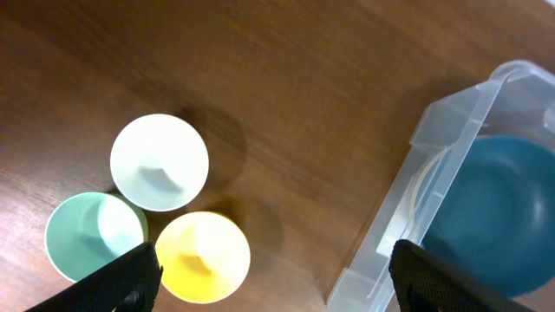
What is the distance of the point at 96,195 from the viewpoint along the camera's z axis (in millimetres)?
366

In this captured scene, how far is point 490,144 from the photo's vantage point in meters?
0.35

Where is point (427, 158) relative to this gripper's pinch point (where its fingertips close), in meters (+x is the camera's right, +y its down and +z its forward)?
(0.177, -0.032, 0.235)

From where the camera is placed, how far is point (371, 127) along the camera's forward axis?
40.7 cm

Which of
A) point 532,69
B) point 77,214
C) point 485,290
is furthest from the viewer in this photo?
point 77,214

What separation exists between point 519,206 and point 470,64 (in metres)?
0.21

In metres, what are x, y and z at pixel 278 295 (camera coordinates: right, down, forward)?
(0.000, 0.203, 0.413)

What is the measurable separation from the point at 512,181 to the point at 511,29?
0.736 feet

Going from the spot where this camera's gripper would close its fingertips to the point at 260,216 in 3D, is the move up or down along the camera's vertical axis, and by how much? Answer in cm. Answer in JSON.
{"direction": "down", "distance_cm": 5.2}

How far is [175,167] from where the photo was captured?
394 millimetres

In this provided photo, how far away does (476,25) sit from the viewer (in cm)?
40.7

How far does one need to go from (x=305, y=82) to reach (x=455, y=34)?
0.761 ft

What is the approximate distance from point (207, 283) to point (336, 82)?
0.33m

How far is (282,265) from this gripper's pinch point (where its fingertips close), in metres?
0.34

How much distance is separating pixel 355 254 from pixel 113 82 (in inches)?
16.68

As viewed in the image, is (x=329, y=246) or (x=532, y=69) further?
(x=329, y=246)

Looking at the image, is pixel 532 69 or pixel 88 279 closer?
pixel 88 279

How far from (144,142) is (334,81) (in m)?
0.27

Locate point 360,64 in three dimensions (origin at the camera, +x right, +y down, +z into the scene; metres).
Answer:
(0.117, -0.132, 0.402)

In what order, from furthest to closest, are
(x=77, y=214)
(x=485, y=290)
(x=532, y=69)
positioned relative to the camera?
(x=77, y=214)
(x=532, y=69)
(x=485, y=290)

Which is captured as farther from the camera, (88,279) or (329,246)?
(329,246)

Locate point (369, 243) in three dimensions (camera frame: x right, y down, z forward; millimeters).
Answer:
(129, 123, 397)

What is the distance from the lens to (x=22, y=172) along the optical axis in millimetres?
387

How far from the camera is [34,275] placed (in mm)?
394

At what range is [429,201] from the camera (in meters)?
0.27

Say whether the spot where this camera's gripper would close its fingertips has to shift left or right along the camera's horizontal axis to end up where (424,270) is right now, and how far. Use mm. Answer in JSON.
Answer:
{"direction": "right", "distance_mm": 40}

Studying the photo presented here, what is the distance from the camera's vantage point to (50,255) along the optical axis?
350 mm
